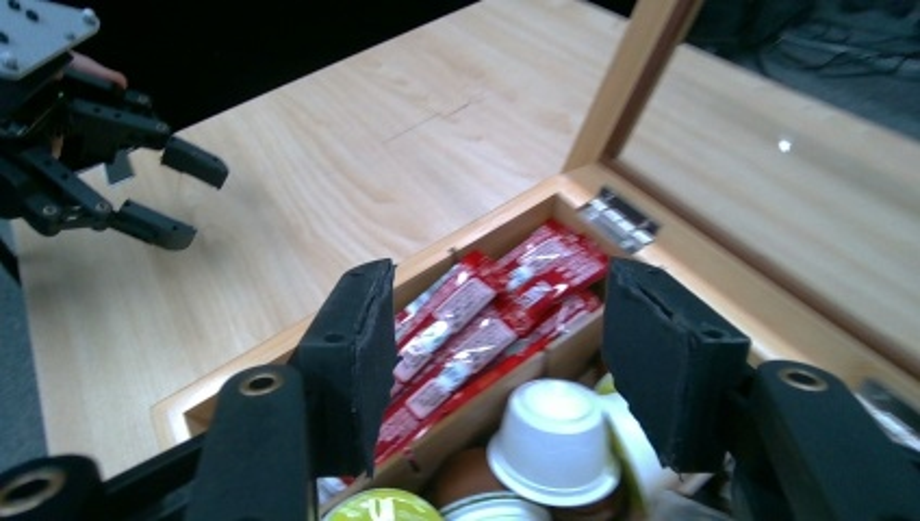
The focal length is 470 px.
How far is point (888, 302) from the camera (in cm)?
28.1
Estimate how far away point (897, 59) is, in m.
1.45
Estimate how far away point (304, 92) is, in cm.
47.2
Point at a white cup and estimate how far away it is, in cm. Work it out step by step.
Location: (550, 459)
Endpoints: (489, 462), (606, 429)
Size in pixels = √((606 - 489)² + (462 - 429)²) = 122 px
Actual size ≈ 4.9 cm
Depth = focal length × actual size / size in pixels = 470 × 4.9 / 122 = 18.9 cm
